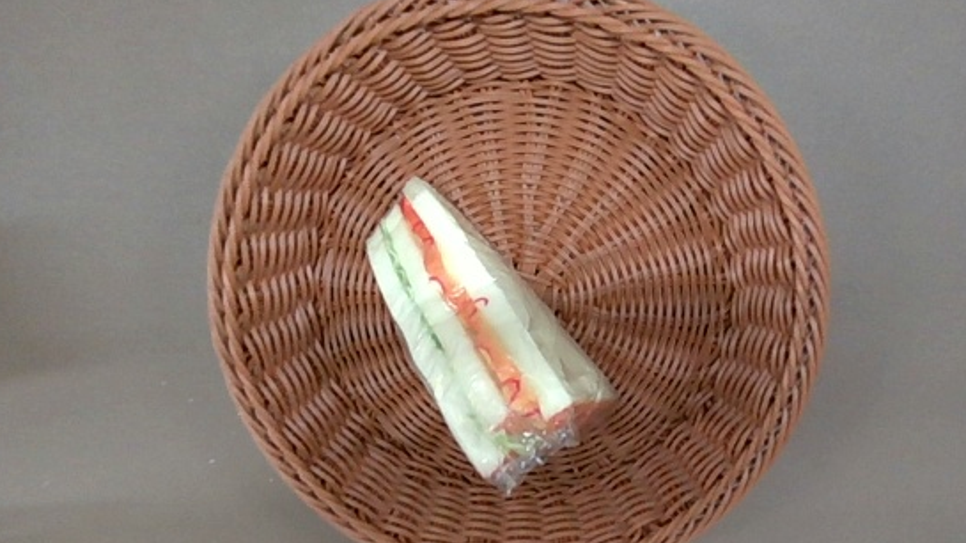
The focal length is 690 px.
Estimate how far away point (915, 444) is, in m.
0.394
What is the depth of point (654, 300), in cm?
36.2
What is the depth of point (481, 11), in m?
0.288
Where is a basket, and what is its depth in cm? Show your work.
Pixel: (637, 199)
Edges: (210, 279), (826, 279)
Span in pixels = 826 - 210 = 616 px
Physical span: about 28.6 cm
Distance = focal length * physical span / span in pixels = 690 * 28.6 / 616 = 32.0 cm
